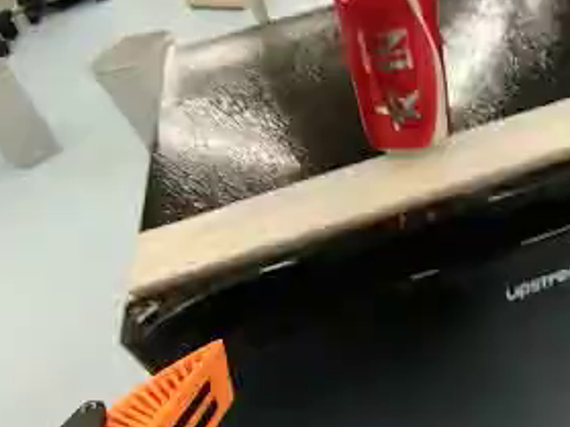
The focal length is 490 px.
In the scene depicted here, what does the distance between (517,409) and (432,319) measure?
16.4 cm

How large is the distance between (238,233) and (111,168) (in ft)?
6.92

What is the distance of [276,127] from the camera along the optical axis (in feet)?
1.30

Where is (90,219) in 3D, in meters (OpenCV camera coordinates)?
(-0.662, 0.032, 2.021)

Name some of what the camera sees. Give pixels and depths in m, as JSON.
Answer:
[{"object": "fridge door", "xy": [468, 352], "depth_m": 0.306}, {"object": "can", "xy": [393, 56], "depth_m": 0.270}]

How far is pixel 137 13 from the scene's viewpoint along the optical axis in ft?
13.84

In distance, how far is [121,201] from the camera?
6.764 ft

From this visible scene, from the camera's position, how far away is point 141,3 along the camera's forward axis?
4.44 m

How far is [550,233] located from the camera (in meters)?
0.25

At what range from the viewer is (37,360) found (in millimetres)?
1519

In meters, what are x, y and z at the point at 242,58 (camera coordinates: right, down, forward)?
(-0.037, -0.150, 0.522)

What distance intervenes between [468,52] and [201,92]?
0.780 feet

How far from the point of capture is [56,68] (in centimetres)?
362.5

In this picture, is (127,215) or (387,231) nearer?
(387,231)

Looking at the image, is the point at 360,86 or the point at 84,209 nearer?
the point at 360,86

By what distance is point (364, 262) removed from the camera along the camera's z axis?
10.92 inches

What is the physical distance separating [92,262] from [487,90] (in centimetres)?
165.8
